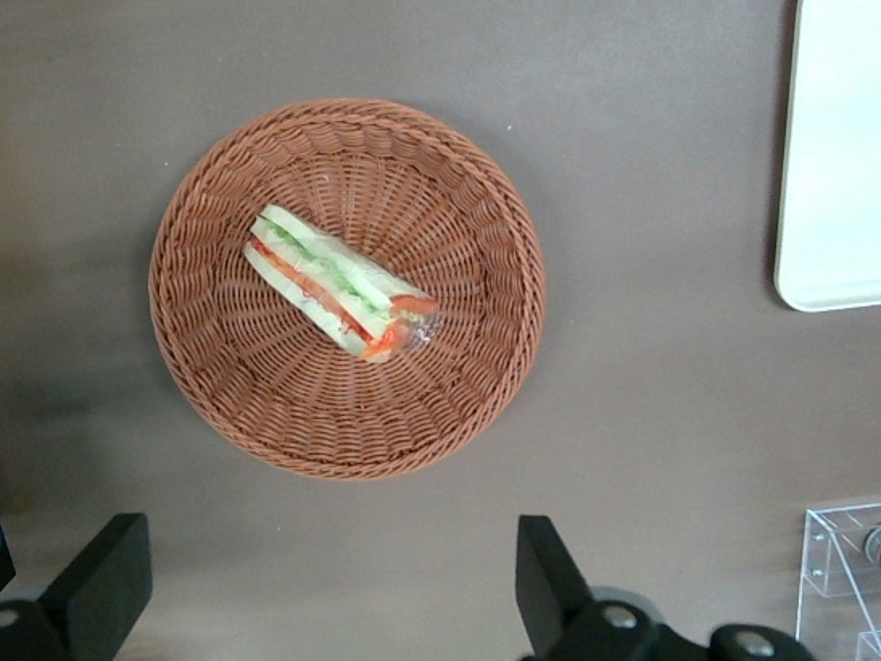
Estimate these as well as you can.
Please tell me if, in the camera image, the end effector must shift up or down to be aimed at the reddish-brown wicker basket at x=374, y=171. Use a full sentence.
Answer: To face the reddish-brown wicker basket head-on, the arm should shift in its camera frame up.
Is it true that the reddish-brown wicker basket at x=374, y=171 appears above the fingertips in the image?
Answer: Yes.
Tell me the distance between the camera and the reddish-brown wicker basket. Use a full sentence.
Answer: Along the camera's viewing axis, the reddish-brown wicker basket is 47.4 centimetres out.
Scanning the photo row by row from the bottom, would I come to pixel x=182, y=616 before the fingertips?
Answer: Yes.
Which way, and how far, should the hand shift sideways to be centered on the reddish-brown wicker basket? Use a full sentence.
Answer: The off-center distance of the reddish-brown wicker basket from the gripper centerline is 0.6 centimetres to the right.
